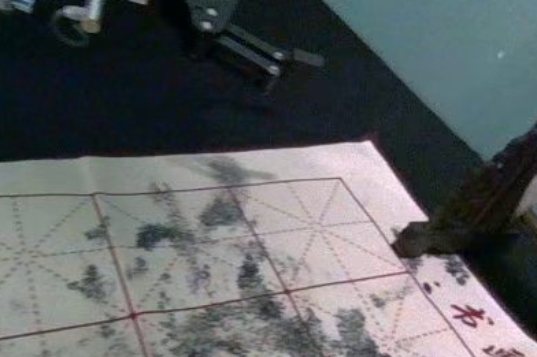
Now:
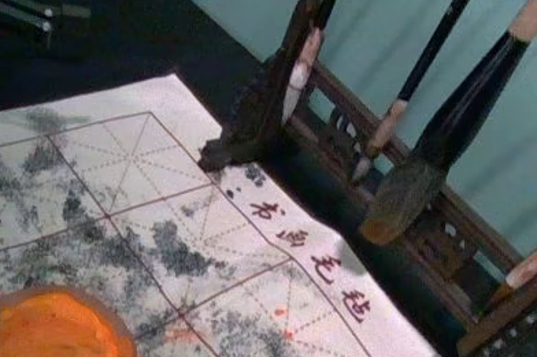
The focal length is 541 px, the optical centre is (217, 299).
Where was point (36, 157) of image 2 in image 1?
[214, 210]
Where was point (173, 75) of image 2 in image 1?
[368, 142]
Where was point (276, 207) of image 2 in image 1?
[481, 313]
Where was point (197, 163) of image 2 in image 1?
[391, 245]
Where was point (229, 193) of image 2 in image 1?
[426, 287]
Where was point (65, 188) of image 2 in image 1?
[242, 250]
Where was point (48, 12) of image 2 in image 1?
[278, 56]
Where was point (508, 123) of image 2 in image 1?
out of view
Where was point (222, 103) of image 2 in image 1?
[420, 181]
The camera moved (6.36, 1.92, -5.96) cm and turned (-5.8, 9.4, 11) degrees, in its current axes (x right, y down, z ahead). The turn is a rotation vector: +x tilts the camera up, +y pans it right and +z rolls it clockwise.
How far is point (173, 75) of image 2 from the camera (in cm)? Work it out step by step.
Match in image 1: (368, 142)
Lens distortion: small
Corrected for the turn = (368, 142) rotated by (5.8, -9.4, -11) degrees = (242, 68)
Parallax in x = 242 − 173 = 69 px
Pixels from centre = 242 − 217 = 25 px
Depth = (focal length × move right − pixels from centre × move ahead) ÷ parallax = (541 × 6.36 − 25 × (-5.96)) ÷ 69 = (3440.76 − (-149)) ÷ 69 = 3589.76 ÷ 69 = 52.0 cm
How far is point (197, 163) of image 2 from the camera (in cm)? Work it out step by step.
Match in image 1: (391, 245)
Lens distortion: small
Corrected for the turn = (391, 245) rotated by (5.8, -9.4, -11) degrees = (282, 169)
Parallax in x = 282 − 197 = 85 px
Pixels from centre = 282 − 217 = 65 px
Depth = (focal length × move right − pixels from centre × move ahead) ÷ parallax = (541 × 6.36 − 65 × (-5.96)) ÷ 85 = (3440.76 − (-387.4)) ÷ 85 = 3828.16 ÷ 85 = 45.0 cm
